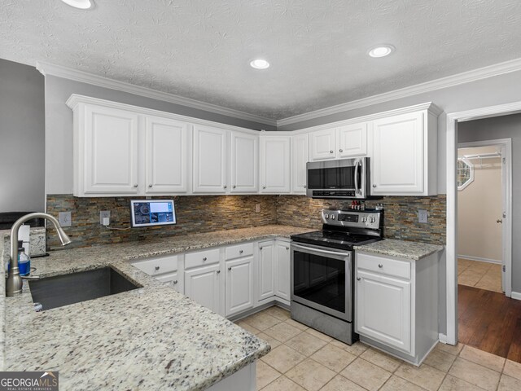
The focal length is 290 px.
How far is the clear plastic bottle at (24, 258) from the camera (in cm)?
158.4
